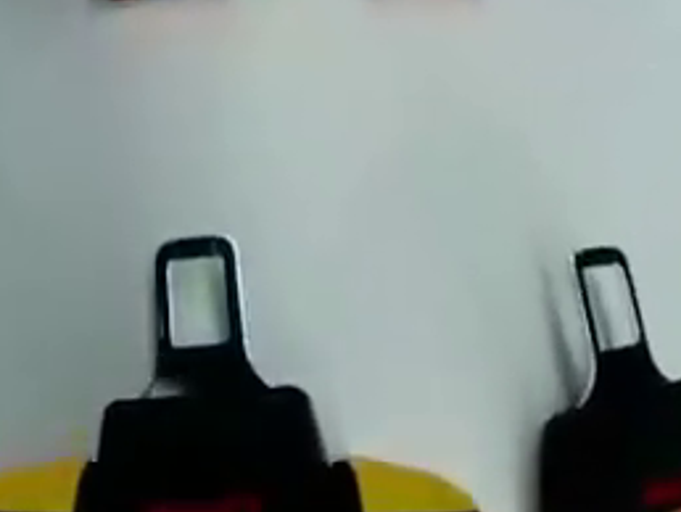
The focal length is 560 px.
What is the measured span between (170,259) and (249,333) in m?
0.030

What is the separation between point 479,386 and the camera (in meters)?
0.146

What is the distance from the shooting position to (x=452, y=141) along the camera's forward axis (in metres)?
0.177

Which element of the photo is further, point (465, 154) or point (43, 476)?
point (465, 154)

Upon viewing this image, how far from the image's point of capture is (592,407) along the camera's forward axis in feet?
0.413

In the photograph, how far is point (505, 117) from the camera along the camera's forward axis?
18.4 centimetres

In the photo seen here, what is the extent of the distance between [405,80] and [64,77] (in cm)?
12.0

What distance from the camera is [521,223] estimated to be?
0.167m

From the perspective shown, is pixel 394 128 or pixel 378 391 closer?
pixel 378 391

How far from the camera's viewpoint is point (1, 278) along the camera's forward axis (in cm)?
14.1

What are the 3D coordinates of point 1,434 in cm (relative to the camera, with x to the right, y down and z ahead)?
(-8.7, 5.0, 12.4)

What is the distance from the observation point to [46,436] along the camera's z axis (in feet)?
0.412

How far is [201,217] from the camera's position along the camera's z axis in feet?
0.512

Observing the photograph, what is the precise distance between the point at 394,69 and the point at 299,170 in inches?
2.13

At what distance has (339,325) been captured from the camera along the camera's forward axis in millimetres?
148

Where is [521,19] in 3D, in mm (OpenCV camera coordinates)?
(79, -93, 207)

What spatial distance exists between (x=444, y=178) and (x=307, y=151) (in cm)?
4.3

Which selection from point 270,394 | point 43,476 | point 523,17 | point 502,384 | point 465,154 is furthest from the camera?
point 523,17

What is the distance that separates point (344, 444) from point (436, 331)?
0.039m

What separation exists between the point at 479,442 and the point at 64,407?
10.9cm

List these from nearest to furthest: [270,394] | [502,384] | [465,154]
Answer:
[270,394] < [502,384] < [465,154]

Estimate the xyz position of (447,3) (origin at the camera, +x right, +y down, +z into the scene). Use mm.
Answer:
(47, -98, 205)
